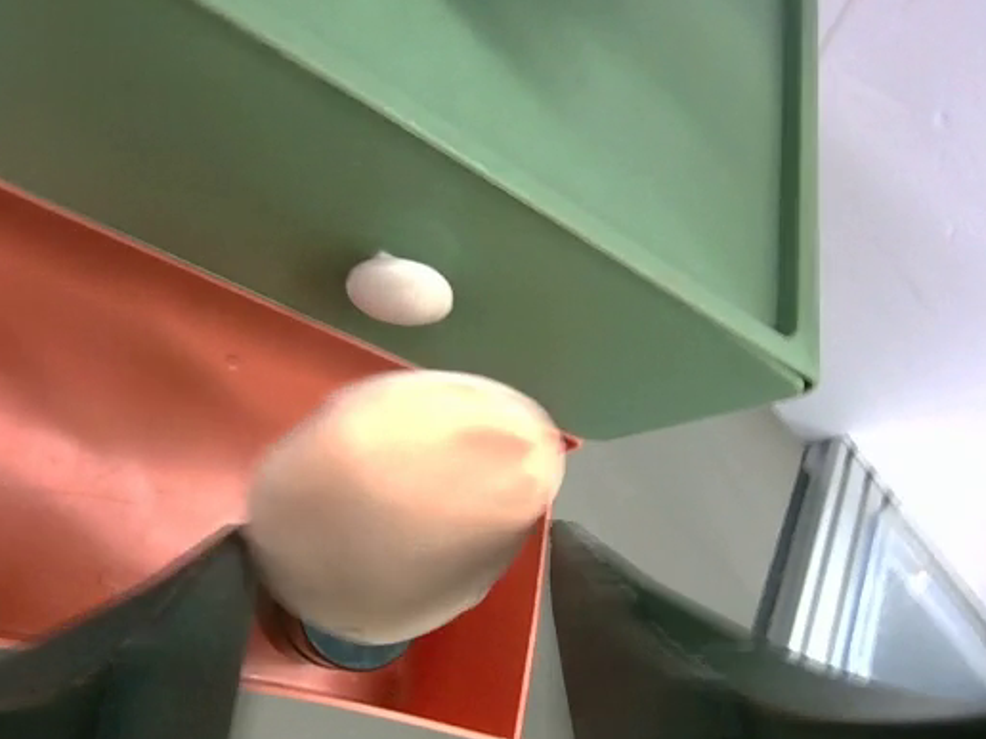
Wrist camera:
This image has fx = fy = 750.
**How long is the white knob physically? Roughly is fine.**
From one end to the other, the white knob is roughly 2 centimeters.

**Which one is closer to the lens, the white knob or the open red drawer, in this image?**
Of the white knob and the open red drawer, nearest the camera position is the white knob.

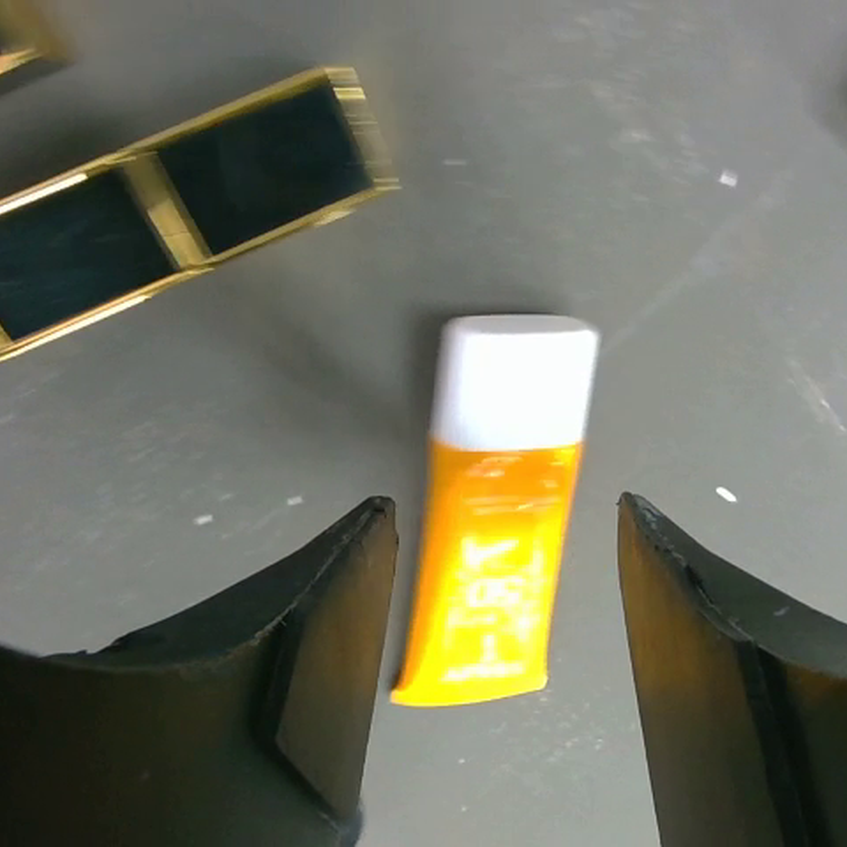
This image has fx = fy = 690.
**Which one is closer to the lens, the white cap or the black-gold palette, in this image?**
Of the white cap and the black-gold palette, nearest the camera position is the black-gold palette.

